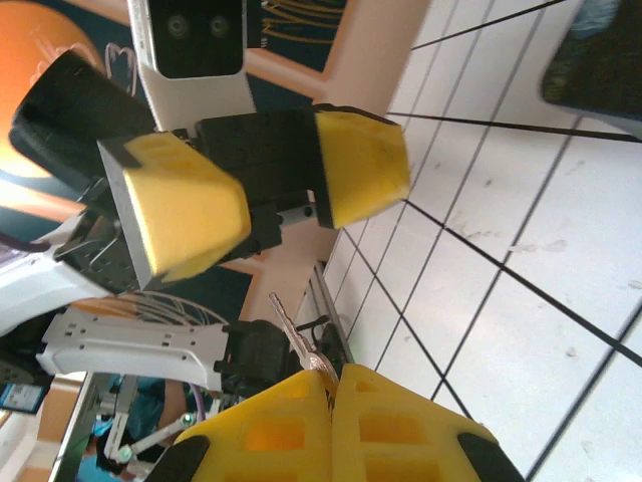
Question: What is the distance between the camera and point (346, 95)? Roughly is fine.
Answer: 674 mm

Question: Is it the case that point (321, 248) lies farther from the camera than point (247, 165)? (yes/no)
Answer: yes

Question: Say which is nearer to the lens: point (623, 414) or point (572, 348).
Answer: point (623, 414)

